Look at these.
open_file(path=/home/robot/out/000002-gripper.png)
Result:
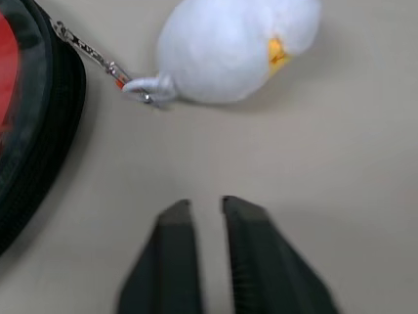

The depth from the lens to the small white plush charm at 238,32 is 137 mm.
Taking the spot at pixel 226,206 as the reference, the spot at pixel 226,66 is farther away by 48 mm.
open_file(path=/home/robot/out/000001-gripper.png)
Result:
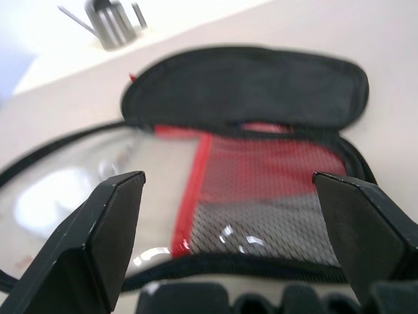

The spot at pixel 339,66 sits 287 mm from the camera.
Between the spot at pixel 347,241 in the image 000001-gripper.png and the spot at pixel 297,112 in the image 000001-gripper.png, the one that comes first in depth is the spot at pixel 347,241 in the image 000001-gripper.png.
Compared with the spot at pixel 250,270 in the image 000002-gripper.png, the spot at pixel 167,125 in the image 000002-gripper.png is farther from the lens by 89 mm.
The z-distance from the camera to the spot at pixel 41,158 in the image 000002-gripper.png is 138 mm.
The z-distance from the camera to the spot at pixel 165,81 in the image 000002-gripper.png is 158 mm.
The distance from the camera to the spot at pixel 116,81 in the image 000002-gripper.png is 168 mm.
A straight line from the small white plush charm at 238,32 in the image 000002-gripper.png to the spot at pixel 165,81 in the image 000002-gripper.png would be 37 mm long.
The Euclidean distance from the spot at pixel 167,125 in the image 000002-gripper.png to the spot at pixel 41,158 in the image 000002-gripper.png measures 51 mm.
